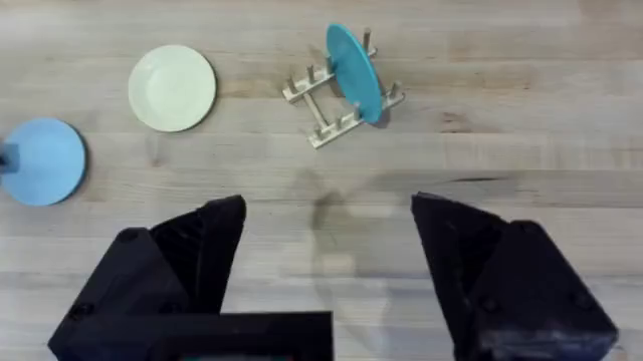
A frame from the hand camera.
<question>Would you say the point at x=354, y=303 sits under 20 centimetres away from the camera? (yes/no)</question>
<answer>no</answer>
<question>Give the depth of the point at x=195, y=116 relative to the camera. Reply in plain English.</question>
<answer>That's 46.8 centimetres.</answer>
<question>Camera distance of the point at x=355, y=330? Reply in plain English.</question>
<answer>Looks like 44.4 centimetres.</answer>
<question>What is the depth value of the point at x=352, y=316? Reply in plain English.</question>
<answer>44.6 centimetres.</answer>
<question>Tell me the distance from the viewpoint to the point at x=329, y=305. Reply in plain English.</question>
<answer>Around 44.8 centimetres.</answer>
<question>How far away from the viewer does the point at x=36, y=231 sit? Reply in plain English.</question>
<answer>Looks like 47.6 centimetres.</answer>
